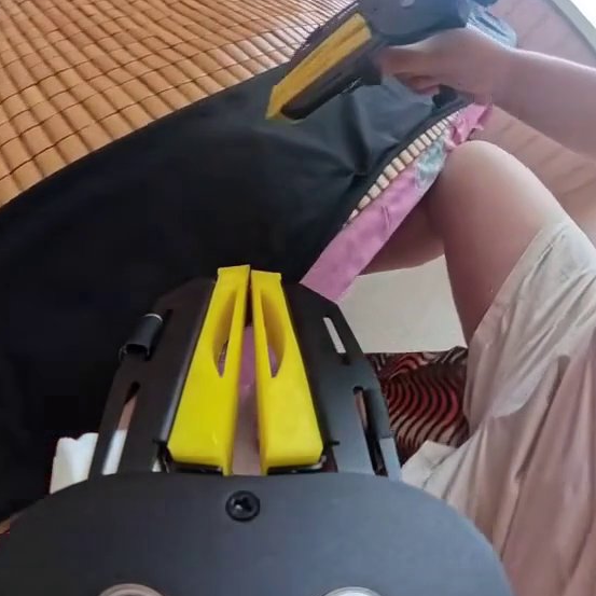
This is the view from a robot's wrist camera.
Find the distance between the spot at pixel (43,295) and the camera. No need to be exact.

182 mm.

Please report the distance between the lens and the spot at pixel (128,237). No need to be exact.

216 mm.

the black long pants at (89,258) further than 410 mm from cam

No.

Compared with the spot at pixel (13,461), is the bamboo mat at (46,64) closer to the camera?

No.

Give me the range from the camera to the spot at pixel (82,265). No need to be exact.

198 mm.

